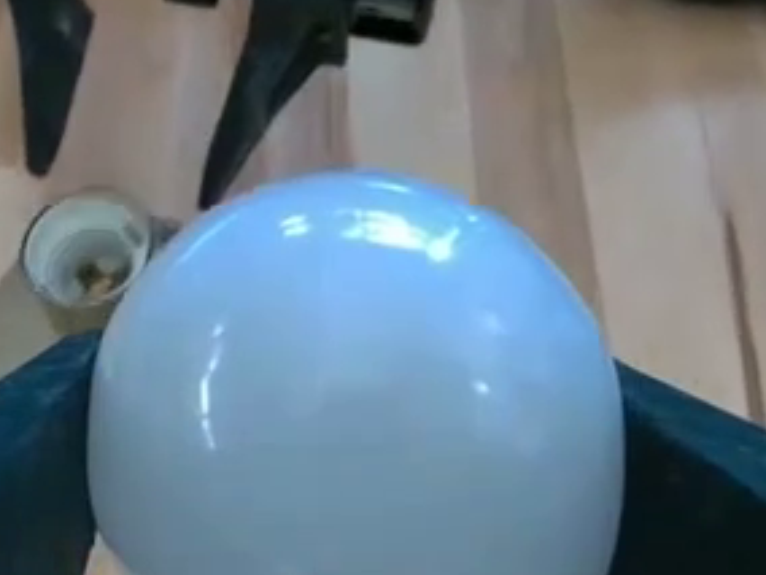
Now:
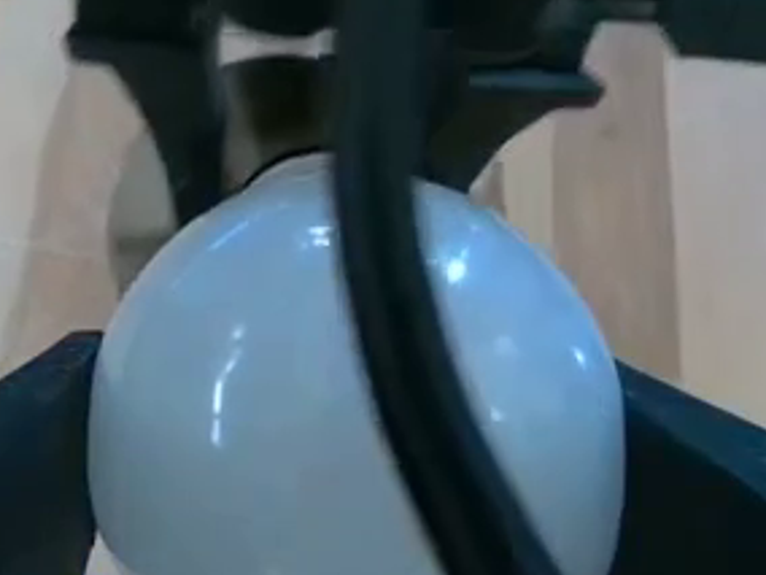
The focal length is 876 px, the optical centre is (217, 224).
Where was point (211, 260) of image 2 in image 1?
moved
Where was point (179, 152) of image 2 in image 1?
moved
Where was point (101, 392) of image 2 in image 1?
on the gripper
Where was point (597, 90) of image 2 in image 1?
moved
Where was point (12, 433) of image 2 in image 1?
on the gripper
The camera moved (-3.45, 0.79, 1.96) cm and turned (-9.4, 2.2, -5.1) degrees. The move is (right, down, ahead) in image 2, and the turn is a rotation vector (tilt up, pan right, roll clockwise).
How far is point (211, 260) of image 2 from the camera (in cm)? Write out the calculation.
Same point in image 1: it moved, so can't triangulate
Depth by eye ≈ 8.7 cm
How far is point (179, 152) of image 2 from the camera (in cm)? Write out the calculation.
Same point in image 1: it moved, so can't triangulate
Depth by eye ≈ 19.2 cm
